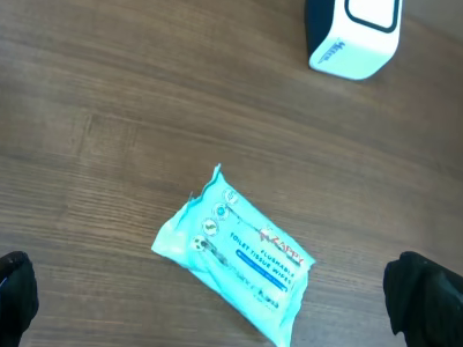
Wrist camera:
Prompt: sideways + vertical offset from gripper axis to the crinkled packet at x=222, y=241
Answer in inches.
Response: Move 0.2 inches to the right and 4.7 inches down.

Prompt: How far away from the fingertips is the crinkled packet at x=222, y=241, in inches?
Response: My estimate: 7.5 inches.

